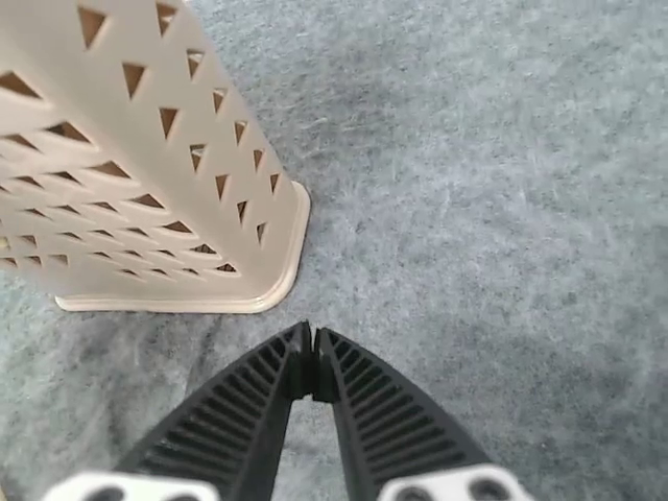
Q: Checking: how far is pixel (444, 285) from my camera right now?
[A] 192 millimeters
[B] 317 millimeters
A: [A]
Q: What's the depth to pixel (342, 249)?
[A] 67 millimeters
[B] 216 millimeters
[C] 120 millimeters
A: [B]
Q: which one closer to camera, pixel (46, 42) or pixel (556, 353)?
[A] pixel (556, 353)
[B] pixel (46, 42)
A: [B]
